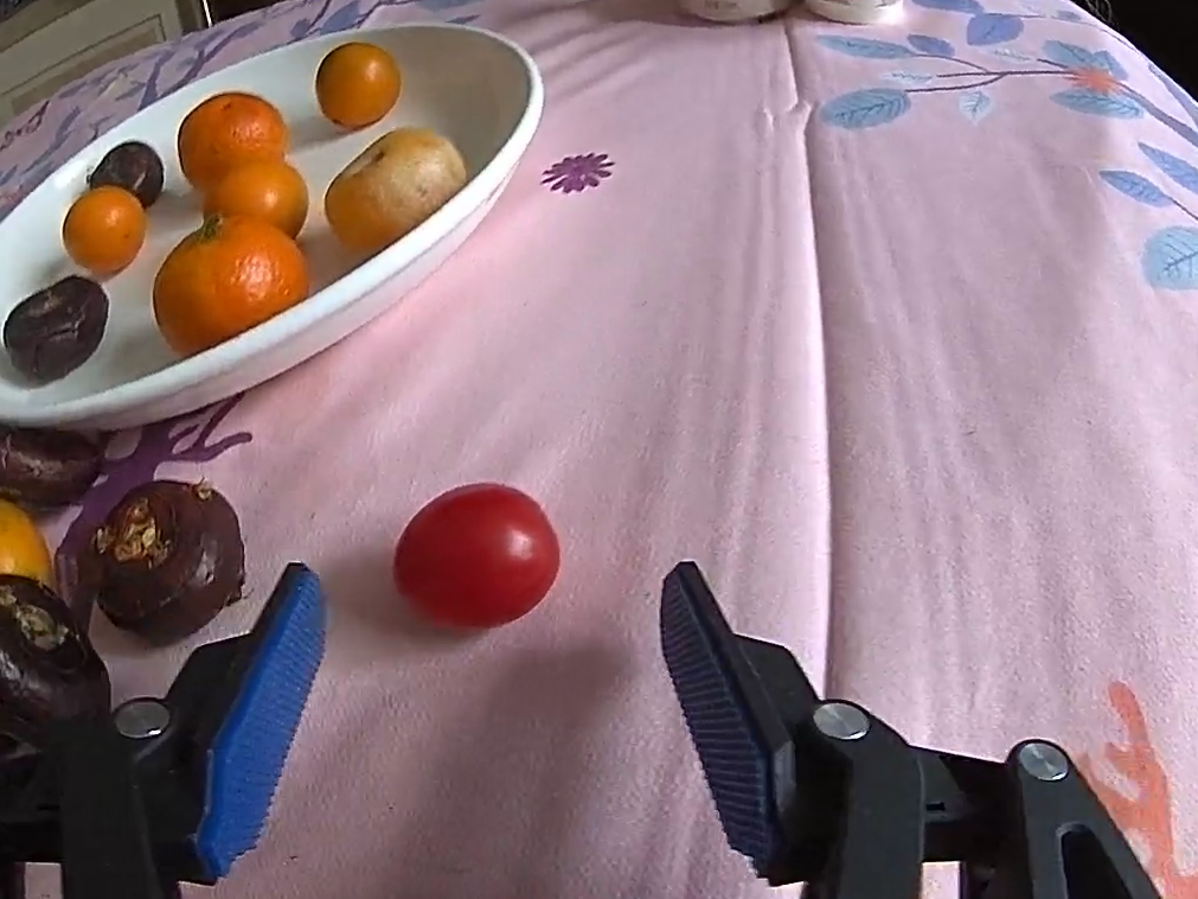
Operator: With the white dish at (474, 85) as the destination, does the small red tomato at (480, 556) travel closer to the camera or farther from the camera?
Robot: farther
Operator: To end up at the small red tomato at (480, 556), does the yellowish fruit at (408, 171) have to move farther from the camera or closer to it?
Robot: closer
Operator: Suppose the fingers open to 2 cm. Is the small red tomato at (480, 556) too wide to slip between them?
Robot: yes
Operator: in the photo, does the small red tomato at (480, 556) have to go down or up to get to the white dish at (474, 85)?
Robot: up
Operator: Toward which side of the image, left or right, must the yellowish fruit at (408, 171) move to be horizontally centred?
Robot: right
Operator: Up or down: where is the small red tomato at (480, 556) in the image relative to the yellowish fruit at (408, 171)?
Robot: down
